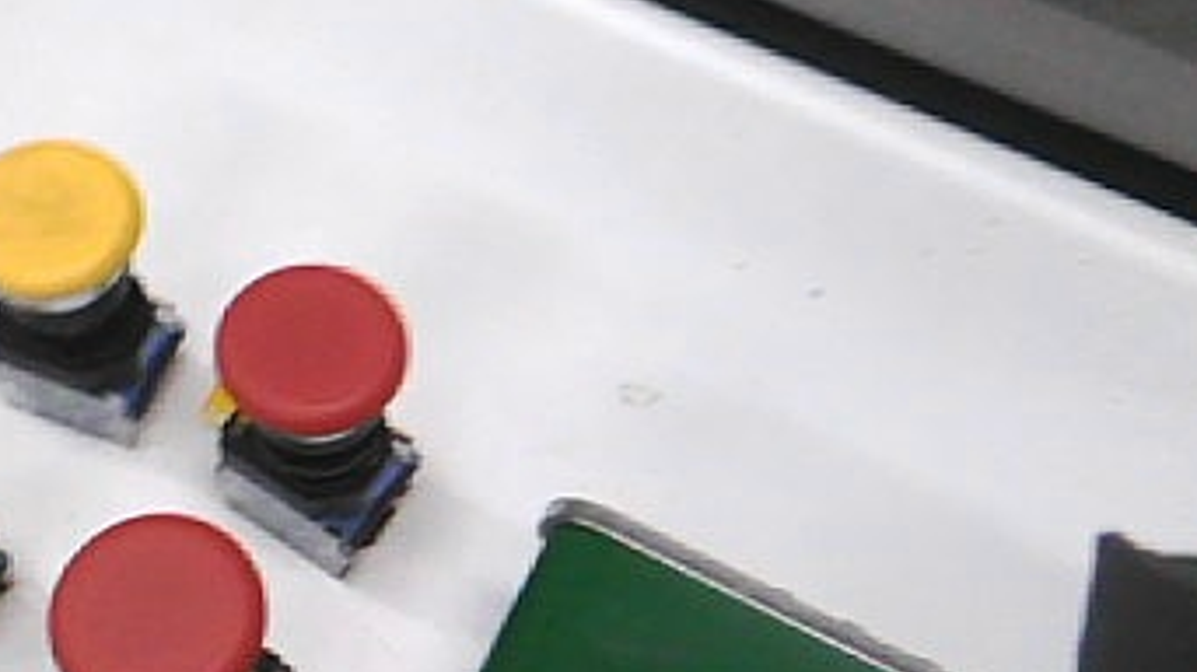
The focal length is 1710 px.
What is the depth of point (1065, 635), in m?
0.386
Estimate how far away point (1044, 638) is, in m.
0.385
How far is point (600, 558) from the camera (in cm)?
31.7
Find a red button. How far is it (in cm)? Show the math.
Pixel: (162, 603)
Edges: (50, 619), (264, 619)
Size in pixels = 264 - 50 = 214 px
True size: about 3.7 cm
Depth = focal length * true size / size in pixels = 1710 * 3.7 / 214 = 29.6 cm
